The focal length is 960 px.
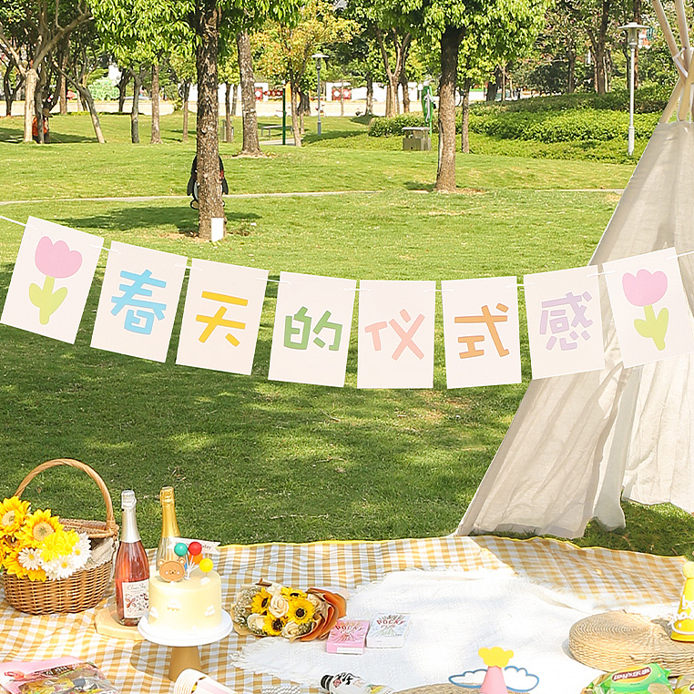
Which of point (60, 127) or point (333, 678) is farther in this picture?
point (60, 127)

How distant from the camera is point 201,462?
5.84 metres

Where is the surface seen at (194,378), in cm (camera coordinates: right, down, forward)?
(-122, 25, 773)

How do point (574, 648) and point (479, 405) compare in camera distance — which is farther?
point (479, 405)

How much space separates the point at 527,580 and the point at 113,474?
8.56 ft

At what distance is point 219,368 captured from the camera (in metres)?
3.45

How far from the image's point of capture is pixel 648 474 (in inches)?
194

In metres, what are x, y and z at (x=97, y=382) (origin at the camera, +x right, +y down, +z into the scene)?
(-1.94, 0.28, 7.50)

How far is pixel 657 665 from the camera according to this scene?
10.1 ft

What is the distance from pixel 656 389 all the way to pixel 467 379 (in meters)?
1.78

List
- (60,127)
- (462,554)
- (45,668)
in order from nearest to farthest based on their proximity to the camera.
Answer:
(45,668) < (462,554) < (60,127)

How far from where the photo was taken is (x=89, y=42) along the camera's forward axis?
105ft

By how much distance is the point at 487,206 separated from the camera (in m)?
17.0

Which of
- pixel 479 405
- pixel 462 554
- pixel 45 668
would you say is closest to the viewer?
pixel 45 668

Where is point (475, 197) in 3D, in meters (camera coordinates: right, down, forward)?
(2.41, -2.80, 18.04)

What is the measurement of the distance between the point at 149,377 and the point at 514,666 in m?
4.92

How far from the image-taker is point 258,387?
7.50 m

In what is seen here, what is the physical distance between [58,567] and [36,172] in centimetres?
1769

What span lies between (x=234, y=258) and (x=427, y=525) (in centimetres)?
780

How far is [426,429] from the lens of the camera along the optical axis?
21.4ft

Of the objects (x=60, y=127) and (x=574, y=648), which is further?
(x=60, y=127)

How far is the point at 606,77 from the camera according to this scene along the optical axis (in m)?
41.3

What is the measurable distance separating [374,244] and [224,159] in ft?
30.6
